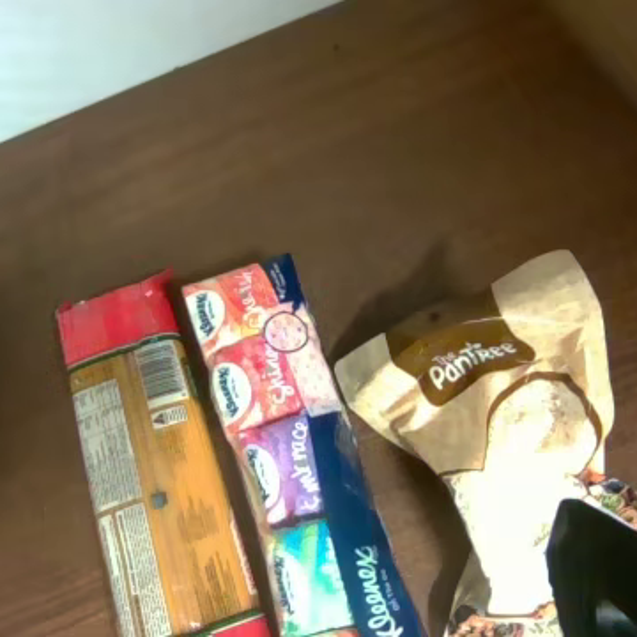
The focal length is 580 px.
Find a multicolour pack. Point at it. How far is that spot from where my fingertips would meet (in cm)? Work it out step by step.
Where the fingertips would meet: pixel (266, 527), depth ≈ 9.5 cm
Multicolour pack: pixel (340, 593), depth ≈ 27.8 cm
Forward = object depth - fingertip depth = 27.8 - 9.5 = 18.3 cm
Right of the fingertips ≈ 3.6 cm
Down from the fingertips ≈ 10.0 cm
Total distance = √(forward² + right² + down²) = √(18.3² + 3.6² + 10.0²) = 21.2 cm
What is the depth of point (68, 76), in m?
0.505
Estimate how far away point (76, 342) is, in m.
0.396
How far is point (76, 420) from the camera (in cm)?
37.6
